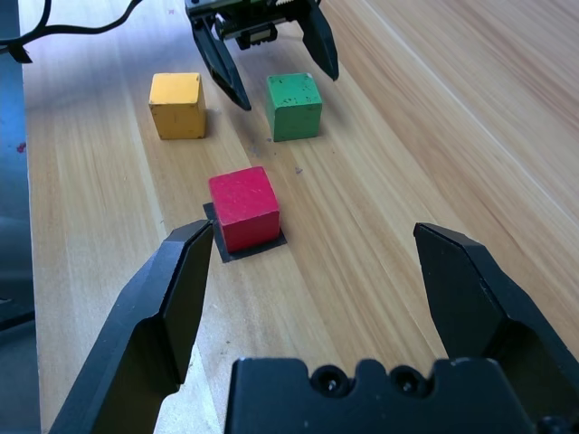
1. What's the grasp width for the green block located at <294, 99> in m?
About 0.050 metres
2. Does the red block located at <246, 203> measure less than 0.02 metres from side to side? (yes/no)
No
3. Which sits in front relative to the camera, the red block located at <246, 203> or the green block located at <294, 99>?
The red block
4. Quick one: depth of the yellow block located at <175, 99> in m?
About 0.282 metres
